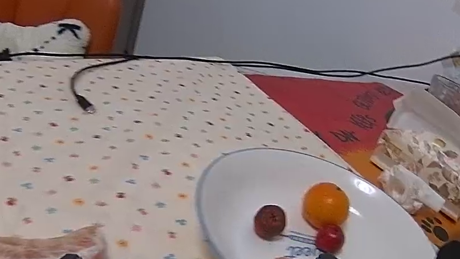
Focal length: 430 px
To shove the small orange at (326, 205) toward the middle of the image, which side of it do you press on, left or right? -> right
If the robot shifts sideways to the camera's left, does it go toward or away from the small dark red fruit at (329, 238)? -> away from
